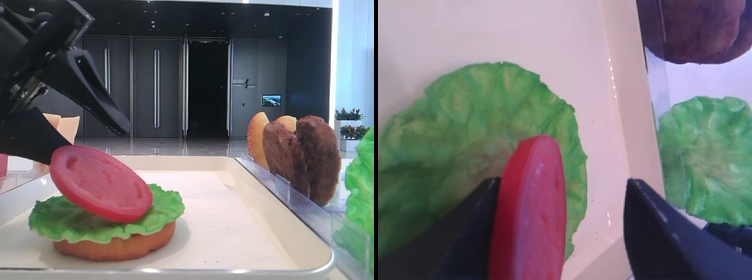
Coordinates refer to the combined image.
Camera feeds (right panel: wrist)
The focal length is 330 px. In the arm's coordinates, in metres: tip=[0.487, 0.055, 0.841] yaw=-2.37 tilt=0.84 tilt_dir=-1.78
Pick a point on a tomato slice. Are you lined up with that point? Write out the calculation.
Tomato slice: pixel (531, 217)
Spot straight below the gripper: (502, 180)
Gap right in the image ≈ -0.018 m, ignoring height (the point only appears right of the landing spot because of the viewpoint)
Gap up in the image ≈ -0.005 m
Image right, in the arm's axes = (cos(yaw), sin(yaw)) = (cos(-2.37), sin(-2.37)) = (-0.717, -0.697)
Image up, in the arm's axes = (-sin(yaw), cos(yaw)) = (0.697, -0.717)
Move = gap right × image right + gap up × image up = -0.018 × (-0.717, -0.697) + (-0.005) × (0.697, -0.717) = (0.009, 0.016) m
Goal = tip + move = (0.487, 0.055) + (0.009, 0.016) = (0.496, 0.071) m
Length of the move = √(0.009² + 0.016²) = 0.018 m
Lined up (within 0.02 m)? 0.018 < 0.02, so yes
